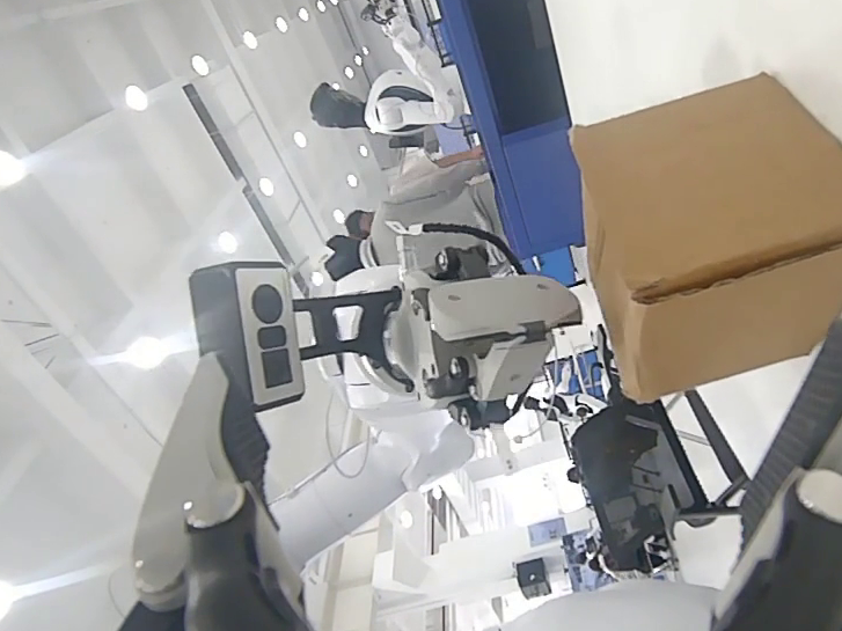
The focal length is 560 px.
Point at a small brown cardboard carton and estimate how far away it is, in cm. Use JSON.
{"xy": [730, 221], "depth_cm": 17.1}
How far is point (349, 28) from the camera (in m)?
7.05
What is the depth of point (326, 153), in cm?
686.6
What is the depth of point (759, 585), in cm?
7.0
